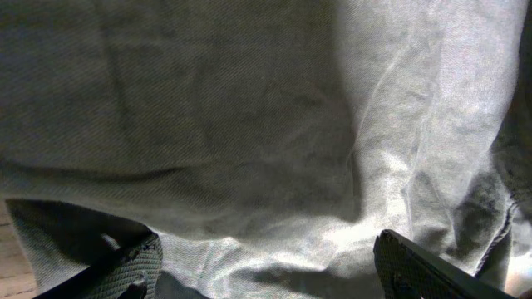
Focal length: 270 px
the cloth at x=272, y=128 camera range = 103 mm
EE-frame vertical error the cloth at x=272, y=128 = up by 34 mm
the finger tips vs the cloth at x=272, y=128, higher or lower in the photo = lower
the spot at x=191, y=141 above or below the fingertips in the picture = above
